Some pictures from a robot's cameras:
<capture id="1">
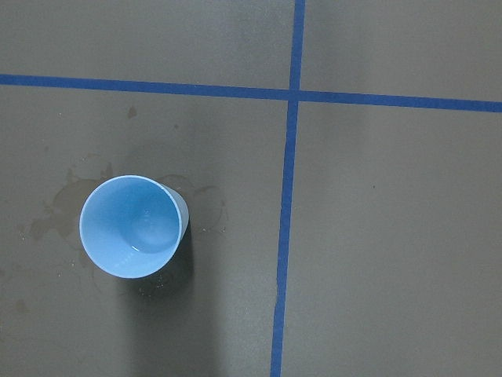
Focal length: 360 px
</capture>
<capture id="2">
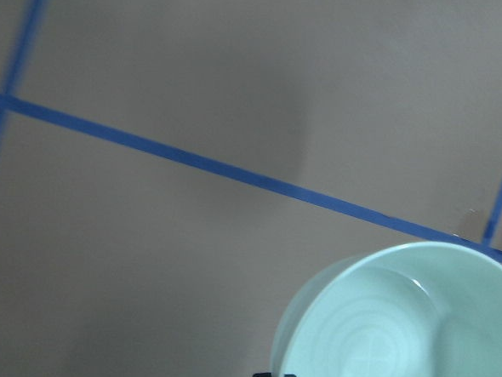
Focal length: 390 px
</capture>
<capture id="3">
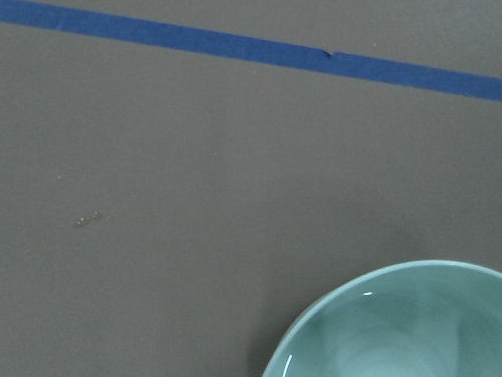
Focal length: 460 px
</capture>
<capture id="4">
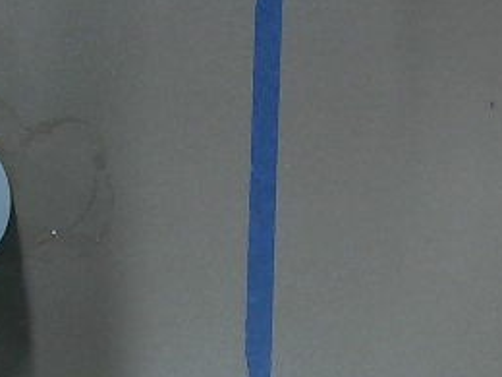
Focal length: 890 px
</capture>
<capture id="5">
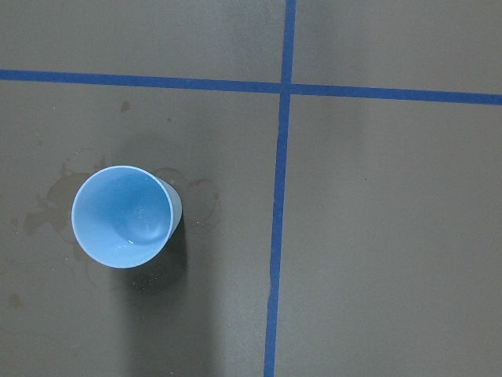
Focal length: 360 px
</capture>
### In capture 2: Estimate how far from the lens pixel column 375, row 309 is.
19.8 cm from the camera.

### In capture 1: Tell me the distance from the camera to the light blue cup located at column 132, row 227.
About 34.6 cm.

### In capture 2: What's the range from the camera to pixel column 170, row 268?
Its depth is about 28.6 cm.

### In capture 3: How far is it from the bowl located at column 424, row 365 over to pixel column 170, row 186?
I'd say 12.4 cm.

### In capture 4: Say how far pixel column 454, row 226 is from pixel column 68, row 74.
About 15.5 cm apart.

